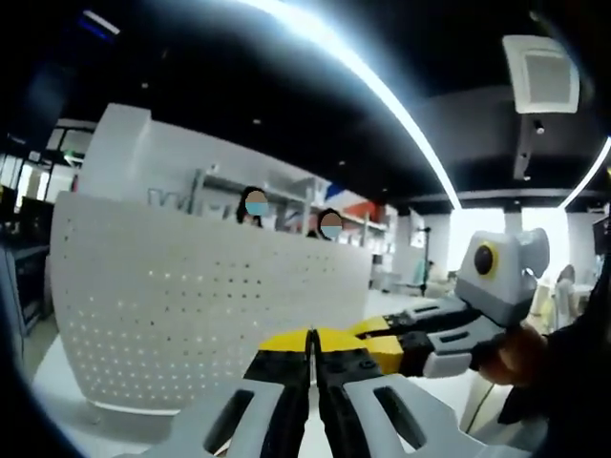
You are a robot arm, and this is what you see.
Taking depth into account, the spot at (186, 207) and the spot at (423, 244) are two hundred ninety-nine centimetres apart.
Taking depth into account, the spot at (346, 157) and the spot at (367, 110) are one hundred nineteen centimetres apart.
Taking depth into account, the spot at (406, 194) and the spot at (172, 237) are five hundred twenty-one centimetres apart.
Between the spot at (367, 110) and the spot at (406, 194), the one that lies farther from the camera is the spot at (406, 194).
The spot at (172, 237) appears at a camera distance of twenty-four centimetres.
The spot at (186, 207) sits two hundred twenty-seven centimetres from the camera.
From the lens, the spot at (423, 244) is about two hundred sixteen centimetres away.
